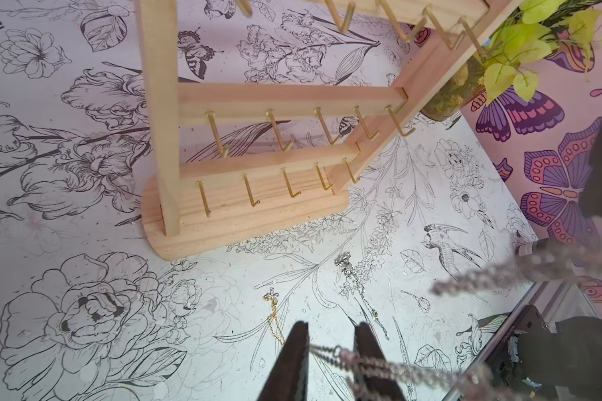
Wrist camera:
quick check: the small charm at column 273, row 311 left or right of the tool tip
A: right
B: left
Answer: B
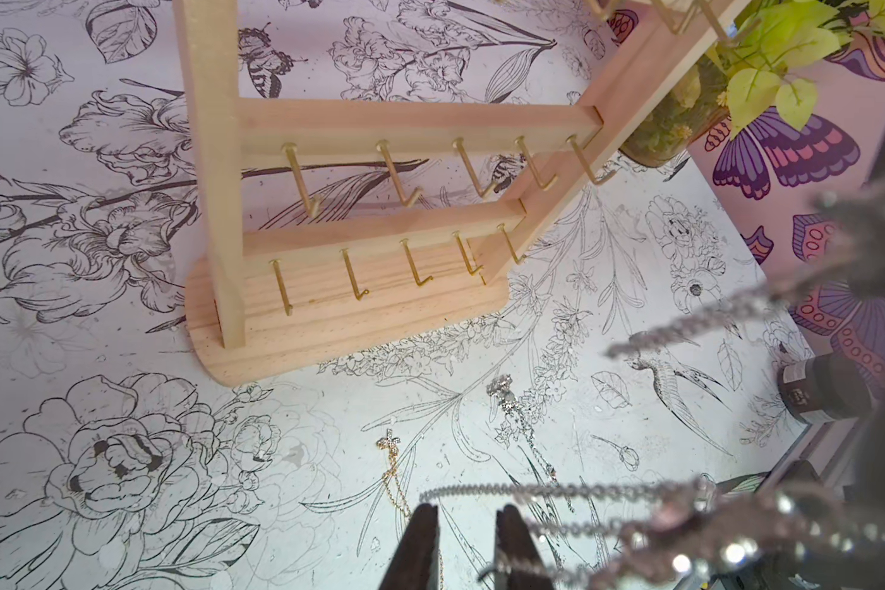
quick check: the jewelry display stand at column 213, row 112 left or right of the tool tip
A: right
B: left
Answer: B
